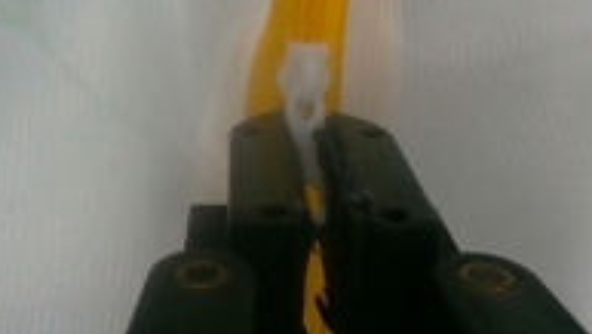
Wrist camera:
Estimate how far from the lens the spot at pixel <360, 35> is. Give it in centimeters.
About 12.9 centimeters.
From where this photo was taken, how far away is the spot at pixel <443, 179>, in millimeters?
Its depth is about 142 millimeters.
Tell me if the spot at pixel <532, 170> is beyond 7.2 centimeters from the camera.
Yes
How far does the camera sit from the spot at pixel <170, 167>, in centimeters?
About 12.6 centimeters.
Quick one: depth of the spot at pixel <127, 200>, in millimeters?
About 123 millimeters from the camera.
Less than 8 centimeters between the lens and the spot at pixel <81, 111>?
No
